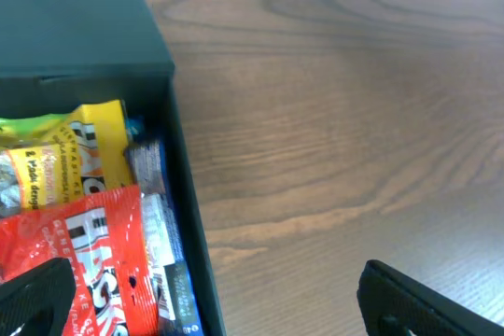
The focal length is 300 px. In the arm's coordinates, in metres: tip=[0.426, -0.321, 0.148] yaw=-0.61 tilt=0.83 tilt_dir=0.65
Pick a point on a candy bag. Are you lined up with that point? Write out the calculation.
Candy bag: pixel (86, 231)
Going straight down, the gripper lands at: (163, 271)
Gap right in the picture ≈ -0.044 m
Gap up in the picture ≈ 0.019 m
Picture right, in the arm's axes = (cos(yaw), sin(yaw)) = (cos(-0.61), sin(-0.61)) = (0.820, -0.573)
Picture up, in the arm's axes = (-sin(yaw), cos(yaw)) = (0.573, 0.820)
Move = gap right * picture right + gap up * picture up = -0.044 * (0.820, -0.573) + 0.019 * (0.573, 0.820) = (-0.025, 0.041) m
Goal = tip + move = (0.426, -0.321) + (-0.025, 0.041) = (0.401, -0.280) m
Length of the move = sqrt((-0.025)^2 + 0.041^2) = 0.048 m
Lined up (within 0.02 m)? 0.048 >= 0.02, so no
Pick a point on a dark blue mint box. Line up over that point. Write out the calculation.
Dark blue mint box: pixel (20, 59)
Going straight down, the gripper lands at: (163, 271)
Gap right in the picture ≈ -0.092 m
Gap up in the picture ≈ 0.115 m
Picture right, in the arm's axes = (cos(yaw), sin(yaw)) = (cos(-0.61), sin(-0.61)) = (0.820, -0.573)
Picture up, in the arm's axes = (-sin(yaw), cos(yaw)) = (0.573, 0.820)
Move = gap right * picture right + gap up * picture up = -0.092 * (0.820, -0.573) + 0.115 * (0.573, 0.820) = (-0.010, 0.147) m
Goal = tip + move = (0.426, -0.321) + (-0.010, 0.147) = (0.416, -0.174) m
Length of the move = sqrt((-0.010)^2 + 0.147^2) = 0.147 m
Lined up before the move (within 0.02 m)? 0.147 >= 0.02, so no
